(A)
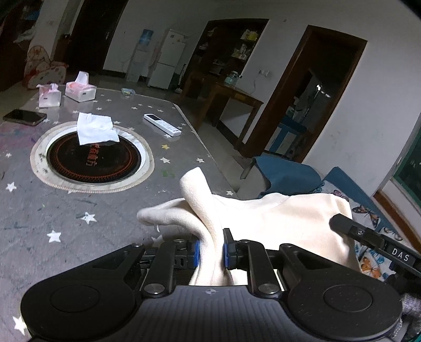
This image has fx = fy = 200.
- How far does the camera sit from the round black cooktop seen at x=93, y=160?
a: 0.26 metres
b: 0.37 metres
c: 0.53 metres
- b: 0.37 metres
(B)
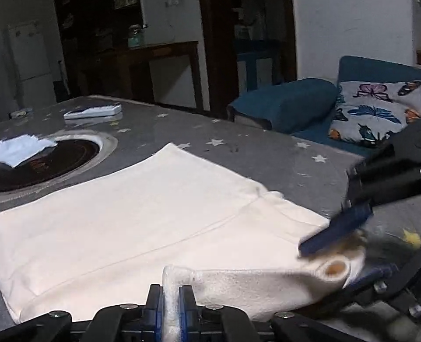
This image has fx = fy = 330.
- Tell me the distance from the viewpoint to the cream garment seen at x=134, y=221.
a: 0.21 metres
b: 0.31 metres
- b: 0.31 metres
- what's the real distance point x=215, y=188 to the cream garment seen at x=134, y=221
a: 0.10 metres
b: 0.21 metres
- a: 0.10 metres
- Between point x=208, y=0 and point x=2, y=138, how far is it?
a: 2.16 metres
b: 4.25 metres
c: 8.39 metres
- a: 2.16 metres
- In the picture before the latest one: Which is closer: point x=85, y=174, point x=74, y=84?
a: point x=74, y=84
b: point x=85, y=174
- b: point x=85, y=174
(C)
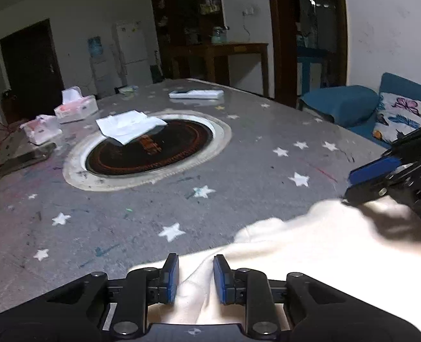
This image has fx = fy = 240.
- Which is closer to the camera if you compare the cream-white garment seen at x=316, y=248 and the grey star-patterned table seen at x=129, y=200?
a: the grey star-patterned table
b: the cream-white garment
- b: the cream-white garment
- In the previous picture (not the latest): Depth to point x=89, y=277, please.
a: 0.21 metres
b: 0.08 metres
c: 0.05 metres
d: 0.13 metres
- a: 0.21 metres
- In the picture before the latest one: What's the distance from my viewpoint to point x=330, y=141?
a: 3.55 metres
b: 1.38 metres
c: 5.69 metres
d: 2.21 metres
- b: 1.38 metres
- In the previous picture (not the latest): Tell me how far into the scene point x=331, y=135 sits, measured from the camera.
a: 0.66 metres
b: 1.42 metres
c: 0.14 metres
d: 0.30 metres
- b: 1.42 metres
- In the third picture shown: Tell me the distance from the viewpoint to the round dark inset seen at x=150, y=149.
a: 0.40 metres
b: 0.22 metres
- a: 0.40 metres
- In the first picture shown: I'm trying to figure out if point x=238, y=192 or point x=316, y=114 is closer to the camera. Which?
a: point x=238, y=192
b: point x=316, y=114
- a: point x=238, y=192
